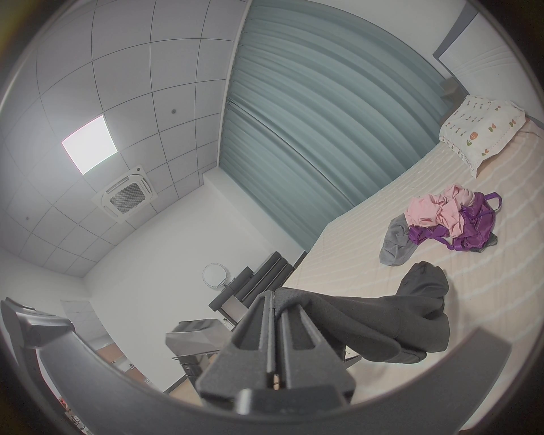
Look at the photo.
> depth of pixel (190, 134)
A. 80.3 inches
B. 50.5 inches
A. 80.3 inches
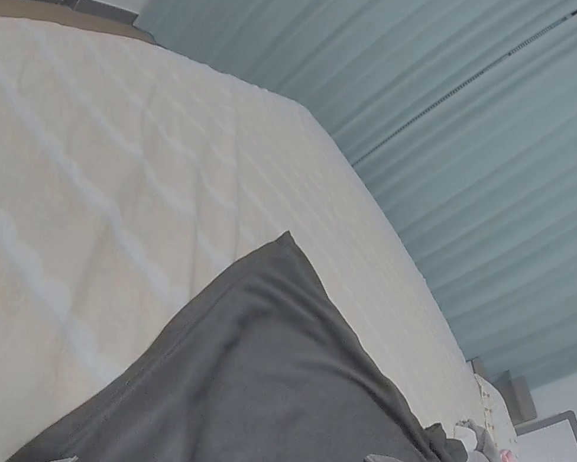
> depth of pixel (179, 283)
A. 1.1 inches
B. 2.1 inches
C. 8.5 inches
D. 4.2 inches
C. 8.5 inches
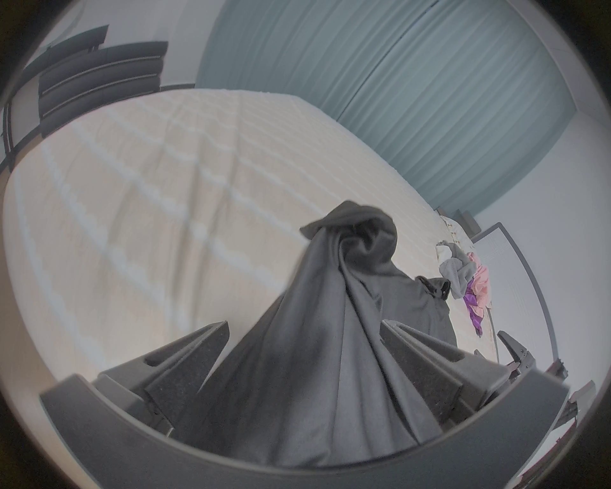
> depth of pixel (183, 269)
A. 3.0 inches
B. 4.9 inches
B. 4.9 inches
